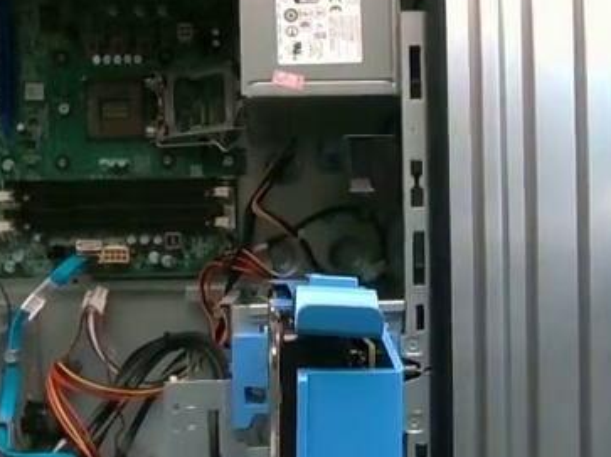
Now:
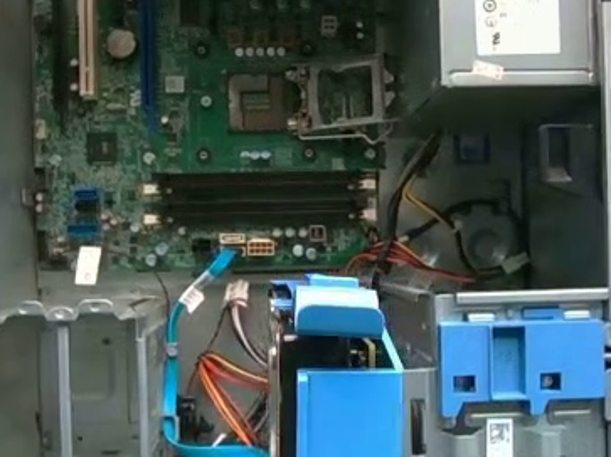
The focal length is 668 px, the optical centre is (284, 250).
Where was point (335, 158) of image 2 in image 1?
[193, 165]
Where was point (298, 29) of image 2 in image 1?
[157, 36]
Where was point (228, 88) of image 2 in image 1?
[87, 95]
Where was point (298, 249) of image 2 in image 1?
[154, 256]
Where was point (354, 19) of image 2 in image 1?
[211, 26]
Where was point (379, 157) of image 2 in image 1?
[238, 164]
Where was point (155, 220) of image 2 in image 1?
[10, 227]
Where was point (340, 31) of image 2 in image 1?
[197, 38]
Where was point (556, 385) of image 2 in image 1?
hidden
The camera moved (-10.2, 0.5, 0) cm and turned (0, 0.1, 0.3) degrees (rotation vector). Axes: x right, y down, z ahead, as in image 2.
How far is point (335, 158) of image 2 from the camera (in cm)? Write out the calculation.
Match in image 1: (193, 165)
Lens distortion: small
Without the rotation = (193, 165) rotated by (0, -0.1, -0.3) degrees = (191, 165)
Disparity in x = 191 - 335 = -144 px
Pixels from centre = 191 - 284 = -93 px
Depth = (focal length · move right - pixels from centre · move ahead) / disparity = (668 · (-10.2) - (-93) · 0) / (-144) = (-6813.6 - 0) / (-144) = -6813.6 / (-144) = 47.3 cm
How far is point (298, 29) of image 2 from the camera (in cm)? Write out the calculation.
Match in image 1: (157, 36)
Lens distortion: small
Without the rotation = (157, 36) rotated by (0, -0.1, -0.3) degrees = (155, 37)
Disparity in x = 155 - 298 = -143 px
Pixels from centre = 155 - 284 = -129 px
Depth = (focal length · move right - pixels from centre · move ahead) / disparity = (668 · (-10.2) - (-129) · 0) / (-143) = (-6813.6 - 0) / (-143) = -6813.6 / (-143) = 47.6 cm
